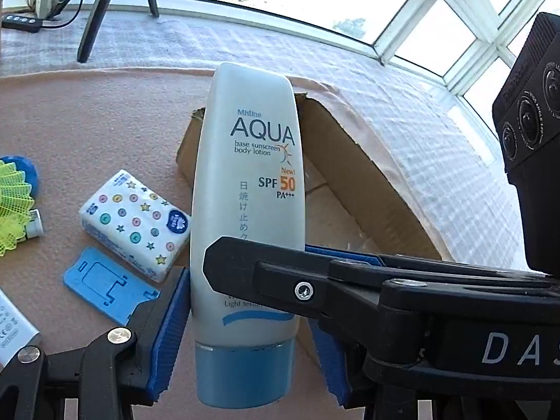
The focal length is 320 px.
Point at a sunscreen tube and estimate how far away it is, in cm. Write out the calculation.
Location: (247, 201)
Edges: (190, 234), (304, 237)
Size in the image = √((304 − 190)² + (237 − 234)²) = 114 px
Real size ≈ 4.3 cm
Distance = focal length × real size ÷ size in the image = 320 × 4.3 ÷ 114 = 12.1 cm
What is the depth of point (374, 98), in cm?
64.6
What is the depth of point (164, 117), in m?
0.326
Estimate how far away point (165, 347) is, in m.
0.078
